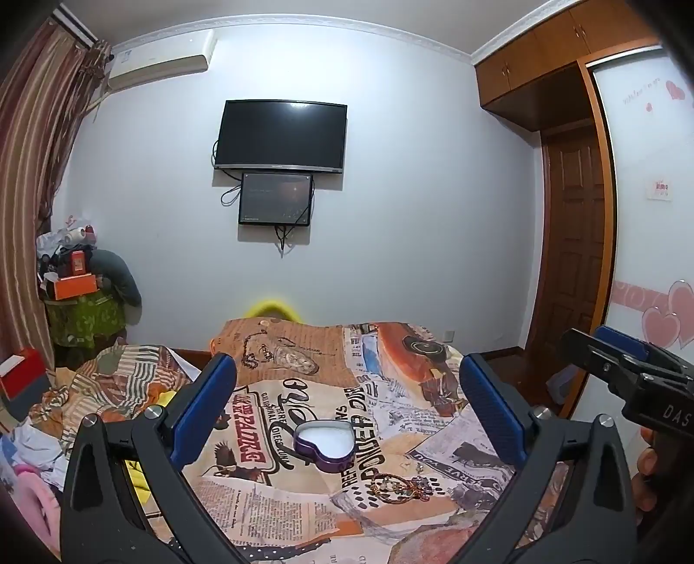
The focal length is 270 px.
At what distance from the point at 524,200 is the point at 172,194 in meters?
2.59

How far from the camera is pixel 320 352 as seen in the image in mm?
825

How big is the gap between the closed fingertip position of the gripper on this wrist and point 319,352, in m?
0.73

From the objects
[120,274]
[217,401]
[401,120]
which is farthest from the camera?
[401,120]

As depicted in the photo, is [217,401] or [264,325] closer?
[217,401]

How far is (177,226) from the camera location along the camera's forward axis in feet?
4.36

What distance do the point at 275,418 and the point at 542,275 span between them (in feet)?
7.42

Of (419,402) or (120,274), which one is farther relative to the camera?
(120,274)

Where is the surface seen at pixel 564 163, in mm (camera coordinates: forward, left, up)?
(1465, -1742, 933)

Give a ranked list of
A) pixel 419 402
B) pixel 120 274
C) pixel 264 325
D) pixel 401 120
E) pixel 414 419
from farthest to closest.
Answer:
1. pixel 401 120
2. pixel 120 274
3. pixel 264 325
4. pixel 419 402
5. pixel 414 419

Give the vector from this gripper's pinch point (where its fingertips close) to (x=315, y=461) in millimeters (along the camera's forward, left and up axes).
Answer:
(204, 48, -242)

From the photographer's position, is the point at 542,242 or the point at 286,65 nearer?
the point at 286,65

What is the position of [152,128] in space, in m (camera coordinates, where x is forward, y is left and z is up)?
(1.163, 1.267, 0.975)

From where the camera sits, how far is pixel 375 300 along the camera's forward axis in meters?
1.67

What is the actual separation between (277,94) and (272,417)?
1678 mm

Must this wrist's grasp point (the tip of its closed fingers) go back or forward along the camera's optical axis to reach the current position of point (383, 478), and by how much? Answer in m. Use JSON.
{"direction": "forward", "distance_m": 0.151}

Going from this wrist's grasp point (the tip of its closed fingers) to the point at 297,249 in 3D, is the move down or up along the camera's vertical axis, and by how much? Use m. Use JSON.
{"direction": "up", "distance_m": 0.207}

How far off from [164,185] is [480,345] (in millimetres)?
2561

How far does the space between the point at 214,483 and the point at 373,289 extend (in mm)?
1466

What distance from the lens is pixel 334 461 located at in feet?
1.05

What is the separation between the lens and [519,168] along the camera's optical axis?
5.747ft

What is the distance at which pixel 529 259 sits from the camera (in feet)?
6.29

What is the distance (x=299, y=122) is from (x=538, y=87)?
1.58 metres

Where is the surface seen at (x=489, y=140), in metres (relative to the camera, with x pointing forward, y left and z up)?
(1.652, -1.099, 1.075)

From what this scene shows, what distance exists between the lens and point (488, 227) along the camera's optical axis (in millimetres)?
1764

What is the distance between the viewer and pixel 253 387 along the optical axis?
0.57m

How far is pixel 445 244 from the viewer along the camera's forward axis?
170.8 cm
